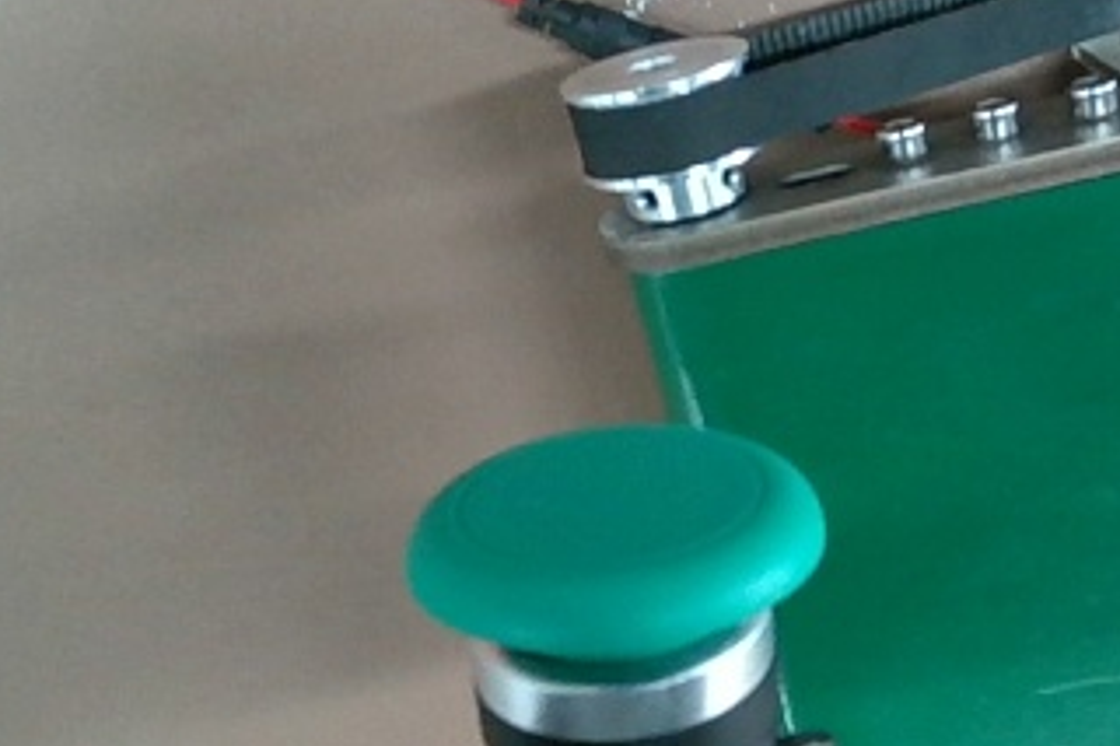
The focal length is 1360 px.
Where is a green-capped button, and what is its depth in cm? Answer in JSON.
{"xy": [600, 541], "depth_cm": 12.2}
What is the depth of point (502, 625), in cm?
11.6
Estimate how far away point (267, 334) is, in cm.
26.8
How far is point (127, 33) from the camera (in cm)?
24.2
